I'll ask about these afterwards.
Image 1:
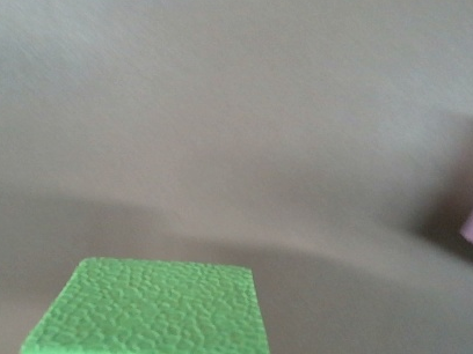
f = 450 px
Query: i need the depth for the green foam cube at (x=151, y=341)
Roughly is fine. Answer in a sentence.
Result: The green foam cube at (x=151, y=341) appears at a camera distance of 4 inches.
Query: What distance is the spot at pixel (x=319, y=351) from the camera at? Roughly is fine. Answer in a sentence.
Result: The camera sees the spot at pixel (x=319, y=351) at a depth of 10 inches.
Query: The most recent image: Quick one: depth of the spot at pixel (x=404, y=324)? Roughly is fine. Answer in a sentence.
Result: The image puts the spot at pixel (x=404, y=324) at a depth of 10 inches.
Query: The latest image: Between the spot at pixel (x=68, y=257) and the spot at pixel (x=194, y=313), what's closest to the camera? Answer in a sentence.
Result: The nearer to the camera, of the spot at pixel (x=68, y=257) and the spot at pixel (x=194, y=313), is the spot at pixel (x=194, y=313).
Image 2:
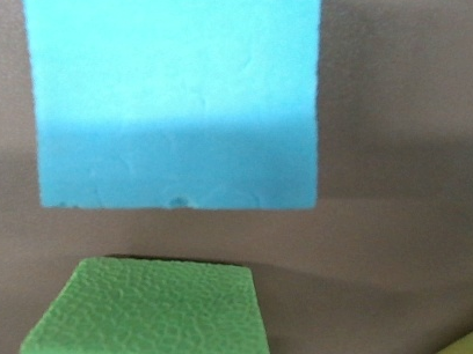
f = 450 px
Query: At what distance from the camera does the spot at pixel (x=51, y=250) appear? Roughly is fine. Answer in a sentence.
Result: In this image, the depth of the spot at pixel (x=51, y=250) is roughly 6 inches.
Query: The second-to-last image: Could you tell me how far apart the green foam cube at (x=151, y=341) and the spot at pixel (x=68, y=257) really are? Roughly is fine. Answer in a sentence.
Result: Taking depth into account, the green foam cube at (x=151, y=341) and the spot at pixel (x=68, y=257) are 6 inches apart.
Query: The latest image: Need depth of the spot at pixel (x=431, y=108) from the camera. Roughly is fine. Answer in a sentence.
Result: Relative to the camera, the spot at pixel (x=431, y=108) sits at a depth of 6 inches.
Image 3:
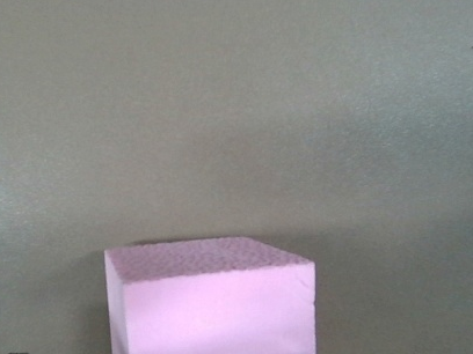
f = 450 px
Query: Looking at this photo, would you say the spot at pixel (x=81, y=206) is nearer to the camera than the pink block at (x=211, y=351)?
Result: No.
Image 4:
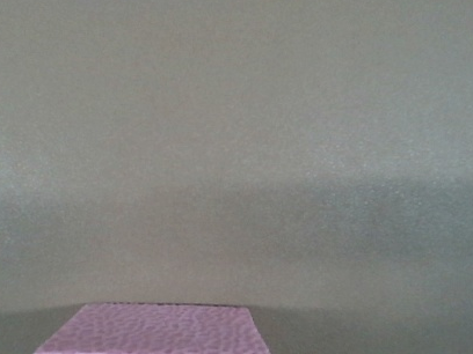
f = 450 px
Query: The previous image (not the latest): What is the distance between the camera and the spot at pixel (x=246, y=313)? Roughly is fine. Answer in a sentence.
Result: Relative to the camera, the spot at pixel (x=246, y=313) sits at a depth of 5 inches.
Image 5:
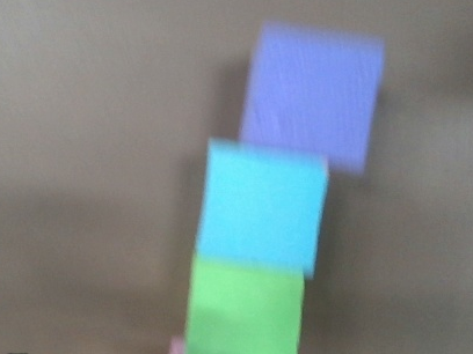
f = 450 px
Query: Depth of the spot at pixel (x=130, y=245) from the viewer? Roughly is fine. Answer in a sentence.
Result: The range from the camera to the spot at pixel (x=130, y=245) is 11 inches.
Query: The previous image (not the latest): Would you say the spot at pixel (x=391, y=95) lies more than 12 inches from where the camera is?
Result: No.
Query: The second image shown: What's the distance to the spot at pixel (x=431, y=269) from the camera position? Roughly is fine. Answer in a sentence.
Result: The image puts the spot at pixel (x=431, y=269) at a depth of 6 inches.
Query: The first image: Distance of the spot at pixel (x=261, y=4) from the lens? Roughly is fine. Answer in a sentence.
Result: The z-distance from the camera to the spot at pixel (x=261, y=4) is 9 inches.
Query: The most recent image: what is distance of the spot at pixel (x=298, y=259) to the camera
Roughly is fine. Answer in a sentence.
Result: The camera is separated from the spot at pixel (x=298, y=259) by 9 inches.
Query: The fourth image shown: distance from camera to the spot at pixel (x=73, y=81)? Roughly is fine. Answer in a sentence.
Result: Measured from the camera, the spot at pixel (x=73, y=81) is 6 inches away.
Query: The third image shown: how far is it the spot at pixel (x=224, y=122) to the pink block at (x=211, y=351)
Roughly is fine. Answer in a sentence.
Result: The segment joining the spot at pixel (x=224, y=122) and the pink block at (x=211, y=351) has a length of 4 inches.
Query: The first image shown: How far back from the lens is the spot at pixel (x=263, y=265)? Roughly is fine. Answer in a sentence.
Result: The z-distance from the camera to the spot at pixel (x=263, y=265) is 9 inches.
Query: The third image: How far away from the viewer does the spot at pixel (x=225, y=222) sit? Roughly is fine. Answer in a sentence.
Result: In camera coordinates, the spot at pixel (x=225, y=222) has a depth of 8 inches.
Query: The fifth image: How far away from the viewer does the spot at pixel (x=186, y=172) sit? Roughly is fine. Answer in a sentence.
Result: From the look of it, the spot at pixel (x=186, y=172) is 11 inches from the camera.
